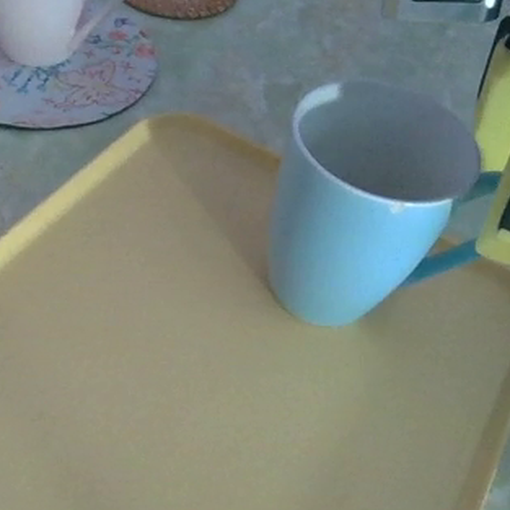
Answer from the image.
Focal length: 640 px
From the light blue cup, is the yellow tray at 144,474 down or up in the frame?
down

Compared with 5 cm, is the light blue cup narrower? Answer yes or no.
No.

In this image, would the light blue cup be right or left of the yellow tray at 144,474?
right

